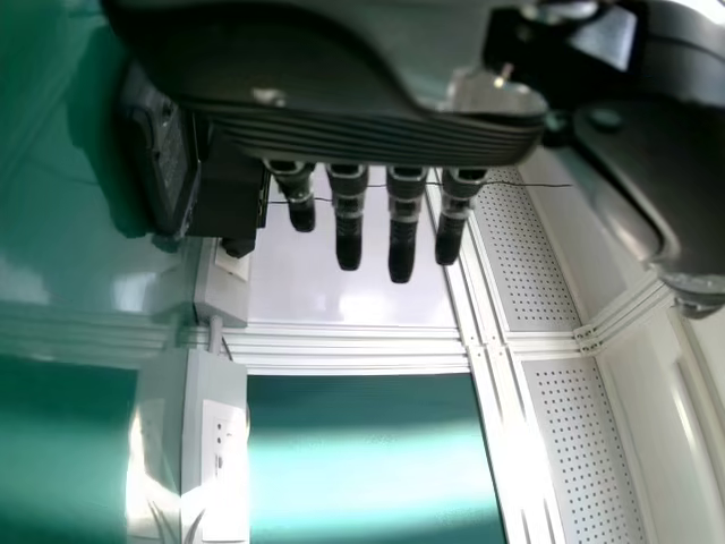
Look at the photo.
Can you tell me which is farther away, pixel (412,401) or the white socket box at (214,441)?

pixel (412,401)

Which sits closer to the camera, pixel (131,290) or pixel (264,391), in this frame?

pixel (131,290)

From the camera, how far is pixel (470,385)? In centimeters, please. A rough figure will do.

70

how far apart the white socket box at (214,441) and pixel (131,290)
In centimeters, please. A rough figure will do.

30

what depth is pixel (540,405) at
In centimeters, please. A rough figure will do.

72

Pixel (702,483) — depth? In centimeters, please. A rough figure will do.

50

